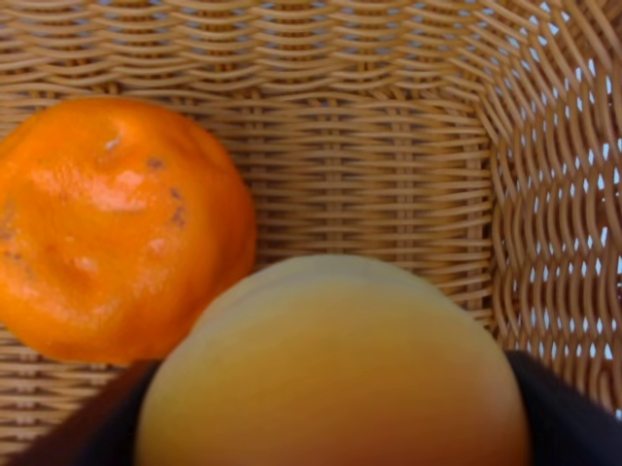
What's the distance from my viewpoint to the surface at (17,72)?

21.4 centimetres

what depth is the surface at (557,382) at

11.4 centimetres

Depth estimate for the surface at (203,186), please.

17.0 centimetres

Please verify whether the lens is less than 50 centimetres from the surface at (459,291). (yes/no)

Yes

